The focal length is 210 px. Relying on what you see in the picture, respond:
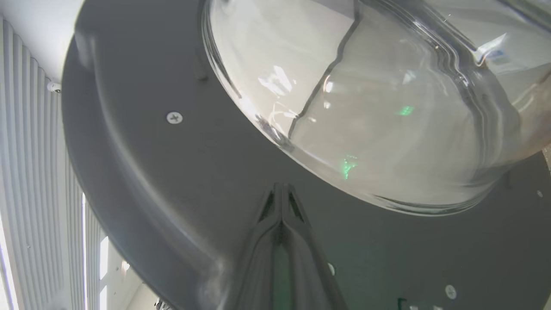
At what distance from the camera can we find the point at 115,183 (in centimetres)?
9.2

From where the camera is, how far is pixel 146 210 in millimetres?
92

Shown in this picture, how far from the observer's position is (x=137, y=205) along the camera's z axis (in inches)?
3.61

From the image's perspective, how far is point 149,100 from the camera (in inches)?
4.59

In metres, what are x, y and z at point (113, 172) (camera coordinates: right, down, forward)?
(-0.071, 0.007, 0.092)

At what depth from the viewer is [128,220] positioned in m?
0.091

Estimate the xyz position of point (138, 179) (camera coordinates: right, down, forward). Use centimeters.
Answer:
(-6.0, 1.1, 9.3)

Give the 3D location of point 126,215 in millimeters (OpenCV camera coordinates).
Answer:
(-64, 26, 92)

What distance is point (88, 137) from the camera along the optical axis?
0.316 ft

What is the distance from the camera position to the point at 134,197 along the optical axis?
92 millimetres

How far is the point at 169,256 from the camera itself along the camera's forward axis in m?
0.089

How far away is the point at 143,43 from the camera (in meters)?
0.129
